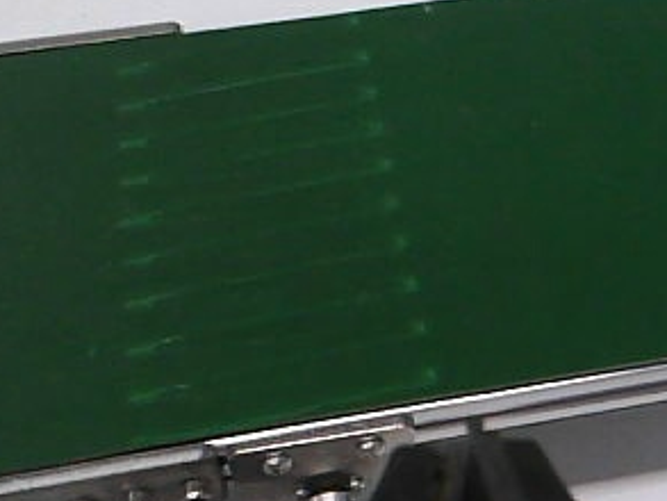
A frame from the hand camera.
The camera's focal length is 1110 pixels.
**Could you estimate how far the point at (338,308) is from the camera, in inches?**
around 12.3 in

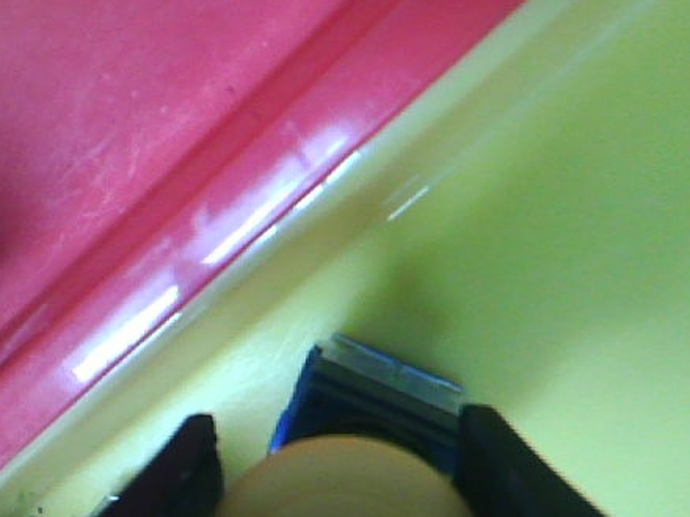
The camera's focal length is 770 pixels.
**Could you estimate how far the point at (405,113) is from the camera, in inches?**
around 5.1 in

